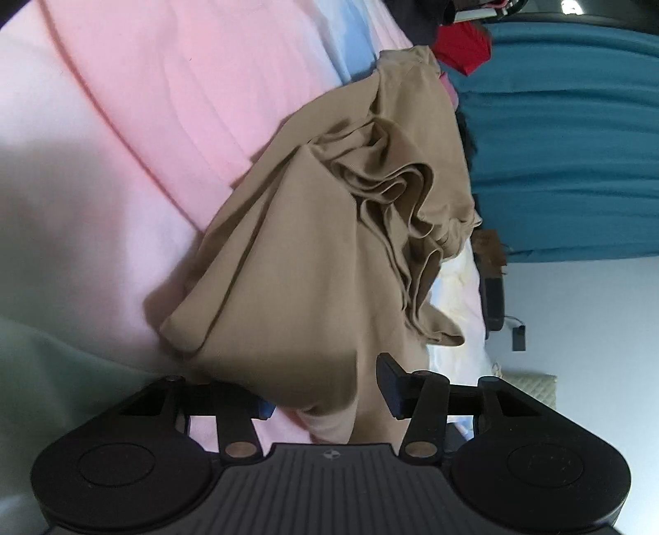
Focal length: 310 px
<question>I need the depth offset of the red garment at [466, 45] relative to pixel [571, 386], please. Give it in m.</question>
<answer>About -0.506 meters</answer>
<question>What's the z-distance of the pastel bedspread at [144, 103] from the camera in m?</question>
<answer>About 0.083 meters</answer>
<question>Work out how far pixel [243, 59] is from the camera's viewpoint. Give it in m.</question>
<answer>About 0.124 meters</answer>
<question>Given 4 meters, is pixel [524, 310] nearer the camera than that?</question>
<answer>Yes</answer>
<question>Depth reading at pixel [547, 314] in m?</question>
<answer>About 1.647 meters</answer>
